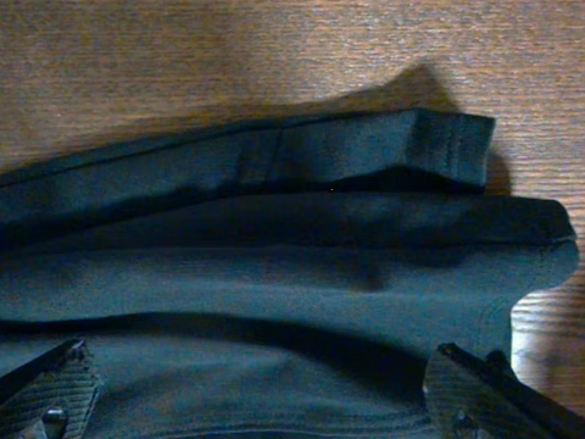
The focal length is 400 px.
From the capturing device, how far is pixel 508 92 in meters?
0.132

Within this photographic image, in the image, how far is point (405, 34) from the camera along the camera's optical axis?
0.401ft

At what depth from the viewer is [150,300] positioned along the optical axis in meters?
0.125

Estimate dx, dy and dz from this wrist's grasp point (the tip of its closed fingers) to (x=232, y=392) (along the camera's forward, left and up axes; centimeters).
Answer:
(5.5, 1.5, -3.1)

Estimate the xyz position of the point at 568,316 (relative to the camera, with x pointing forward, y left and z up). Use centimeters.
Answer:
(16.3, -10.8, -3.8)

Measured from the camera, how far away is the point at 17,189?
11.6 centimetres

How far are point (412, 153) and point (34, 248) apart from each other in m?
0.124

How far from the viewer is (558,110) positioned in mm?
137

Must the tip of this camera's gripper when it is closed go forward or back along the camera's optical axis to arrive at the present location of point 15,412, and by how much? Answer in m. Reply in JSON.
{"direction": "back", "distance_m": 0.031}

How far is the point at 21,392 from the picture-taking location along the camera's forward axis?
65mm

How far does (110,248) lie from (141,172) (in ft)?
0.085

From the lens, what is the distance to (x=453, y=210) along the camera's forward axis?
0.127 meters

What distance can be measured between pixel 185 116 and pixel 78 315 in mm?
73

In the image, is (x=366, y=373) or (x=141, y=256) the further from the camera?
(x=366, y=373)

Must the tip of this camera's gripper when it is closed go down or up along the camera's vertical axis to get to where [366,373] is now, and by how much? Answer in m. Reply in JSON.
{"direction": "down", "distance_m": 0.023}

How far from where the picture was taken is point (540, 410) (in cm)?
6.5

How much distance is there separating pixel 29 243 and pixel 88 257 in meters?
0.023

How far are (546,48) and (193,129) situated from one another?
11.4cm

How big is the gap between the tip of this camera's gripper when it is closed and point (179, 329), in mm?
49

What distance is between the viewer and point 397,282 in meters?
0.123

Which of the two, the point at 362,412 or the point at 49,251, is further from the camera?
the point at 362,412

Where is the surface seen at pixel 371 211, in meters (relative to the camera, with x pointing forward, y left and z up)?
(0.125, -0.024, 0.002)

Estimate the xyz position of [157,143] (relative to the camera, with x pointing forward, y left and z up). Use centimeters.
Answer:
(12.0, 4.2, 2.4)

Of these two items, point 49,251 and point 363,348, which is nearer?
point 49,251

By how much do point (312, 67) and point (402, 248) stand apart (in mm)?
62
